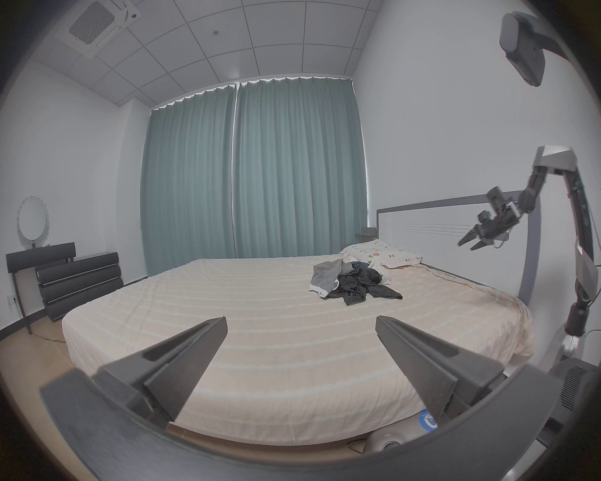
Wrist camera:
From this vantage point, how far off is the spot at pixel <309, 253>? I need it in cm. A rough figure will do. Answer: About 202 cm.
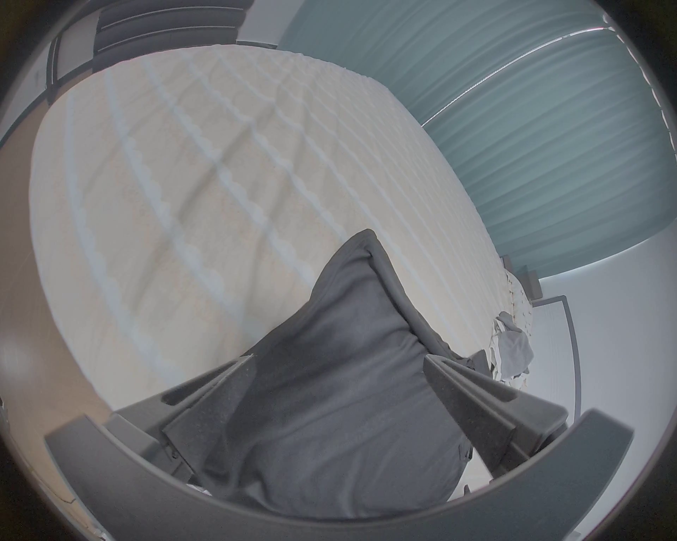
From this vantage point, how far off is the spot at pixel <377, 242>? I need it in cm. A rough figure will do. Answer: About 25 cm.
